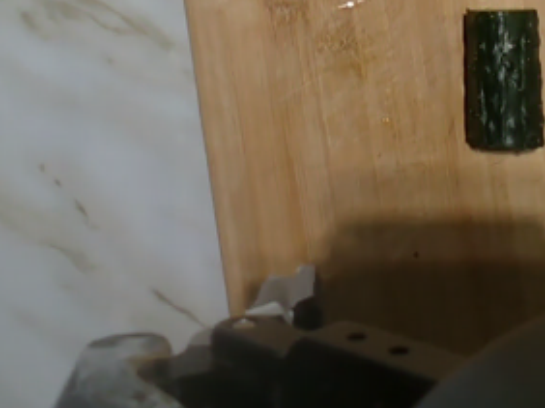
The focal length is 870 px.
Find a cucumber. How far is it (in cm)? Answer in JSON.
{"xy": [501, 31], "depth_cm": 37.9}
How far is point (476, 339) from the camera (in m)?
0.41
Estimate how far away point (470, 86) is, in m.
0.39
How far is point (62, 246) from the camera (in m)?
0.43
